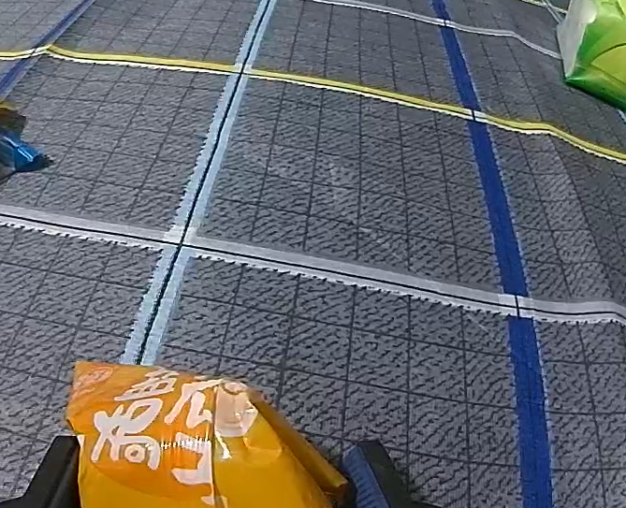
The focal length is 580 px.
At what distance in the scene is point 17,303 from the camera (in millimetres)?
144

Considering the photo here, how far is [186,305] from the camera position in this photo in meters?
0.152

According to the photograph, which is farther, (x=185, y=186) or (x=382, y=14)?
(x=382, y=14)

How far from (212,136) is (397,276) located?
8.7cm

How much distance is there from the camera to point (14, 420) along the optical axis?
11.9cm

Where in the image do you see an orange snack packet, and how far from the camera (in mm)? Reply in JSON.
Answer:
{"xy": [204, 502], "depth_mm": 84}

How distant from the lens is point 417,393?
14.2 centimetres

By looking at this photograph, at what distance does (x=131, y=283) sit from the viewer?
0.154 meters

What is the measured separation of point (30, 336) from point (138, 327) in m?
0.029

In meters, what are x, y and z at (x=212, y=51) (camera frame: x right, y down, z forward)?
(-0.044, -0.095, 0.256)

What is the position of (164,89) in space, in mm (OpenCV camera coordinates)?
(-60, -70, 228)

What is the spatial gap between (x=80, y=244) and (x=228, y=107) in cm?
9.0

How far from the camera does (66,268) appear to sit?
6.10 inches

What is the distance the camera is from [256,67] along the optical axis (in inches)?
9.81

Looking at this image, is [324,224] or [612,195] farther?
[612,195]

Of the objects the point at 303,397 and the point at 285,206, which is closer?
the point at 303,397

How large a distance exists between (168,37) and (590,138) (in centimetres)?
21.0

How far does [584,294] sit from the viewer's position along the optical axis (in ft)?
0.581
